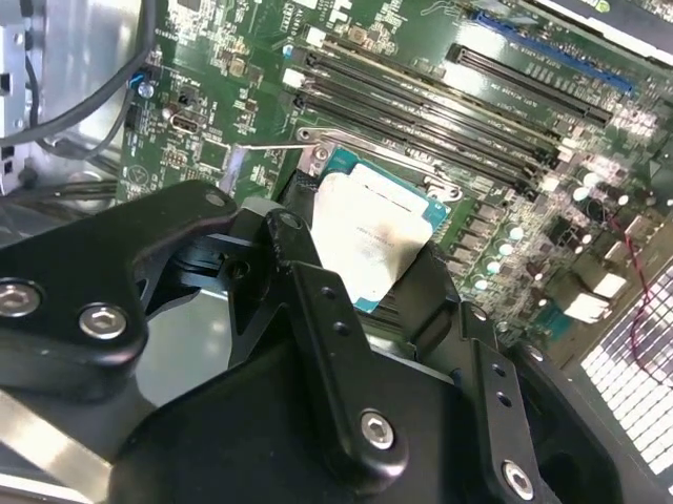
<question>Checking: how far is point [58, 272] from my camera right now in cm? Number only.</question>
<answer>6.7</answer>
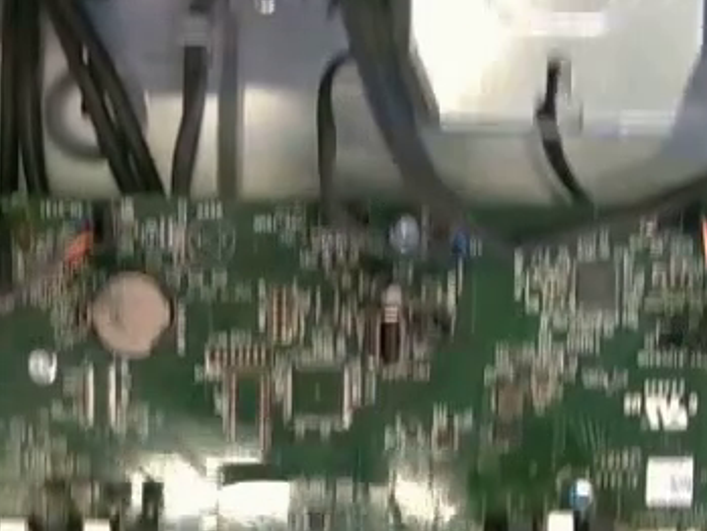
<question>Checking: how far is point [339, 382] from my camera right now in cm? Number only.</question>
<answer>21.5</answer>
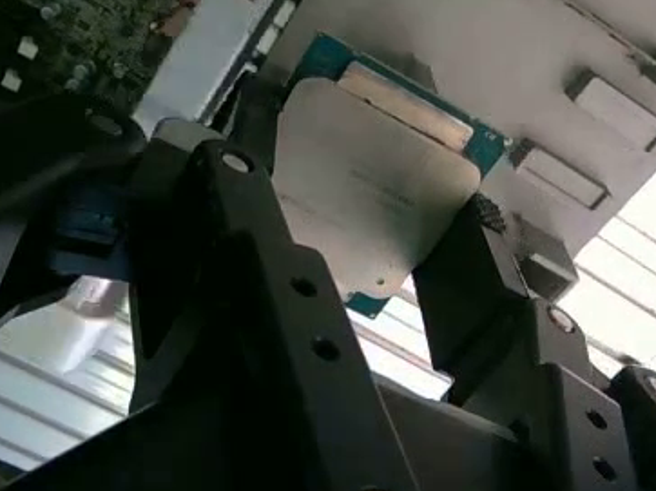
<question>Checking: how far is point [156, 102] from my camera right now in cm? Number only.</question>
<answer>21.1</answer>
